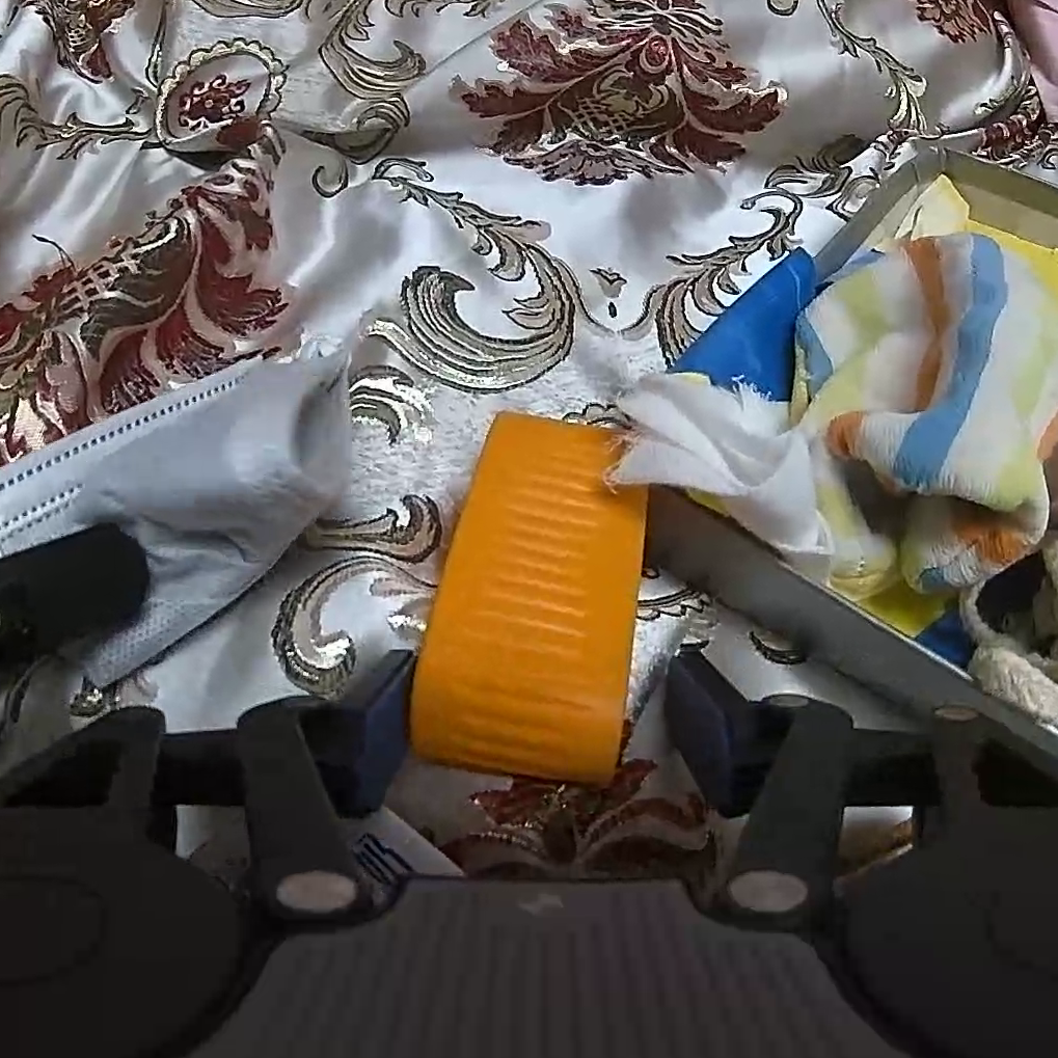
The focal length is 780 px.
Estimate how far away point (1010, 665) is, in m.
0.140
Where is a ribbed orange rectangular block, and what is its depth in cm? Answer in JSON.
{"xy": [536, 603], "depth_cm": 14.8}
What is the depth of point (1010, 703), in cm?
13.7
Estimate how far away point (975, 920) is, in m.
0.047
